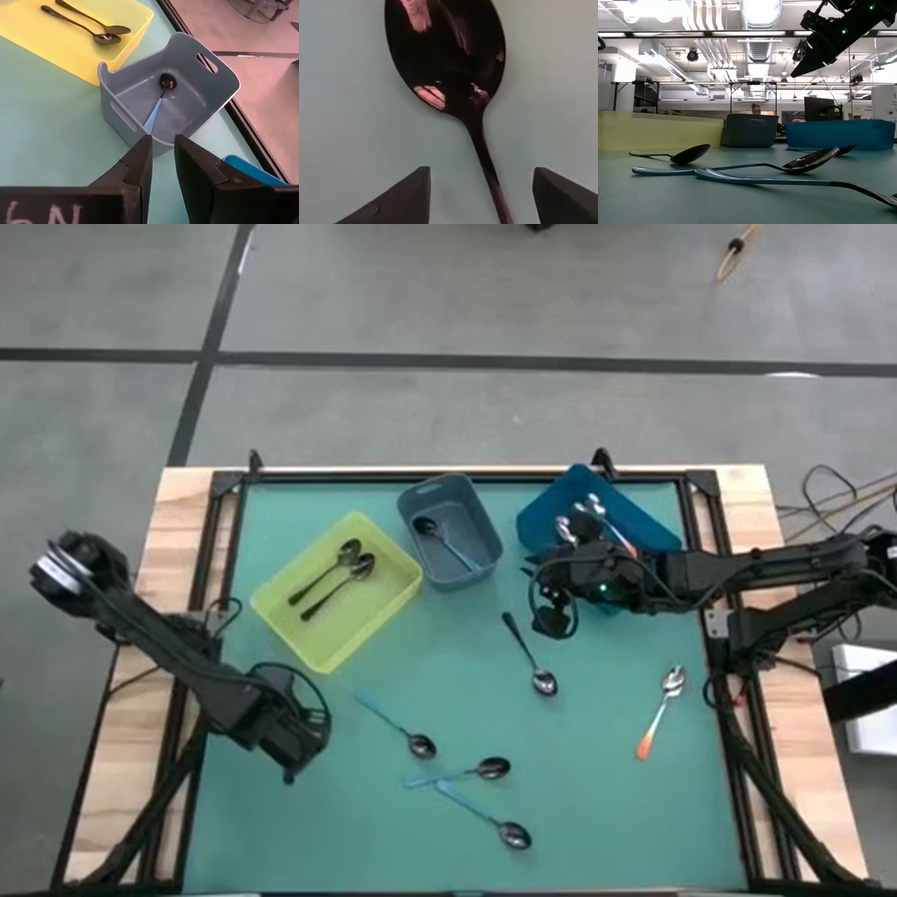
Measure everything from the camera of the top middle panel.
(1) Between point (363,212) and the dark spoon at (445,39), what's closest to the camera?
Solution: Point (363,212), I think.
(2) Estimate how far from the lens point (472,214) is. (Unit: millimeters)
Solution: I'd estimate 122 mm.
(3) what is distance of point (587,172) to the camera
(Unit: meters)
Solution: Looks like 0.113 m.
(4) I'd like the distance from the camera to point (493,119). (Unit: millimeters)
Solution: Roughly 111 mm from the viewpoint.
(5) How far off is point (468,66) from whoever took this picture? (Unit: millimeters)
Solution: Approximately 99 mm.
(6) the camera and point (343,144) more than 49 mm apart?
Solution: yes
